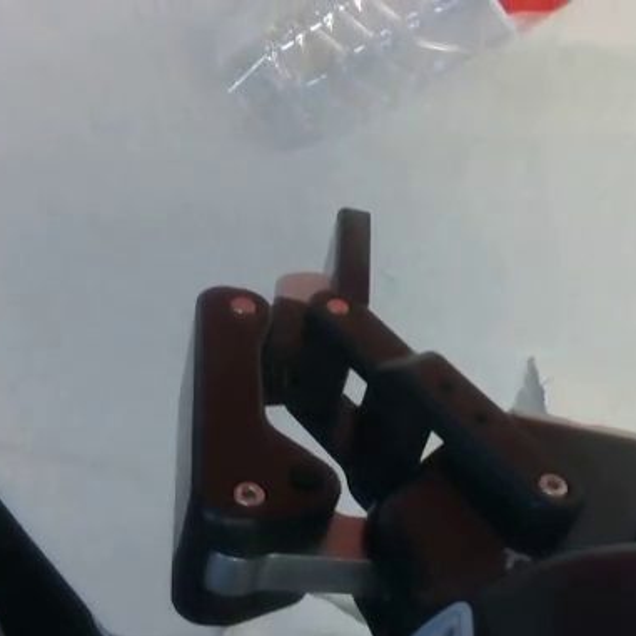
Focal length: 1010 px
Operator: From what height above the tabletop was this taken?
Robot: The camera is at 16.1in.
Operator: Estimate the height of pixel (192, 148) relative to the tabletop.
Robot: Its height is 0.0in.
